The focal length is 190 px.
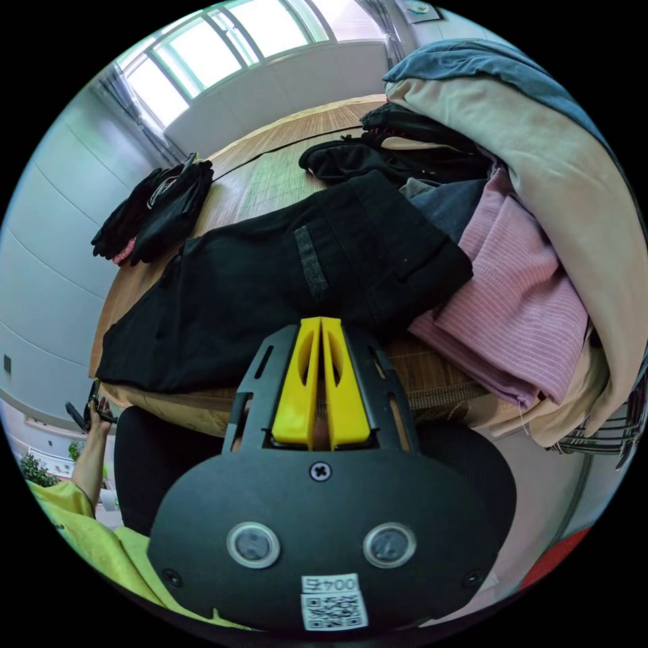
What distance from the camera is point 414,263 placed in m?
0.14

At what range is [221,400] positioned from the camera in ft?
0.71

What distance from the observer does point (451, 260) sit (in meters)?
0.12

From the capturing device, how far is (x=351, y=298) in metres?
0.17

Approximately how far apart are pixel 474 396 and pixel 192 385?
33.7 cm

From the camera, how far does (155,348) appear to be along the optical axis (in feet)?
0.89

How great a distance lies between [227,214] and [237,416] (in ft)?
1.62

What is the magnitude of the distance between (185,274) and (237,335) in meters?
0.19

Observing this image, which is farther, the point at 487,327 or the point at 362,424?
the point at 487,327

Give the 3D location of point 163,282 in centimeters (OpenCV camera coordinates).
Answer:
(-35.1, -10.5, 31.2)

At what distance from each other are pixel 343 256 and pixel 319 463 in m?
0.19

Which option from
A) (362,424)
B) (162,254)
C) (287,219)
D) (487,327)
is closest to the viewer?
(362,424)

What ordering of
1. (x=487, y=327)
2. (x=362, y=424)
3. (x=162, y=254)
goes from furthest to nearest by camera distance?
(x=162, y=254), (x=487, y=327), (x=362, y=424)

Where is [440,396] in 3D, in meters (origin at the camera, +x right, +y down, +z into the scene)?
(0.105, 0.060, 0.148)

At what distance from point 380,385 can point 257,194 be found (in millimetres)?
495

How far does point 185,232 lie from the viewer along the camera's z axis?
0.40m

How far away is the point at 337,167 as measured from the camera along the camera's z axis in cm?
27.2

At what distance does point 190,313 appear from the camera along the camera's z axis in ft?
0.86

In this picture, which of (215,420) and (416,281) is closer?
(416,281)

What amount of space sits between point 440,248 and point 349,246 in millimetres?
97

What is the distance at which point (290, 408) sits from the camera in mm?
69

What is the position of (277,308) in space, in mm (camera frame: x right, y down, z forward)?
(-54, -25, 207)
